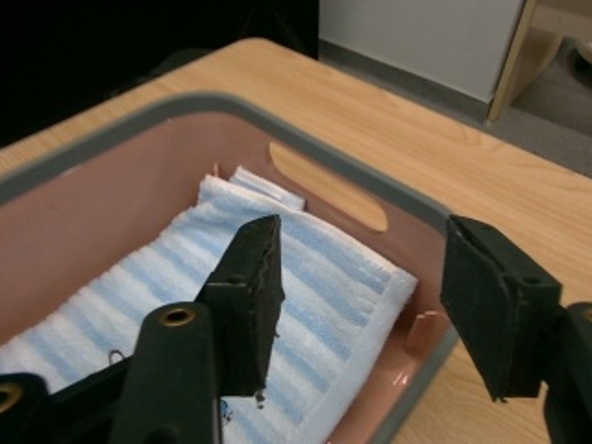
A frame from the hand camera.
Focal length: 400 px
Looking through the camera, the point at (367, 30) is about 1.364 meters away.
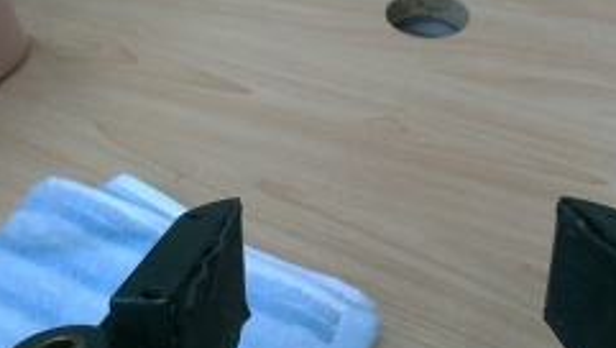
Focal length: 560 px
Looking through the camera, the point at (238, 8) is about 0.342 meters away.
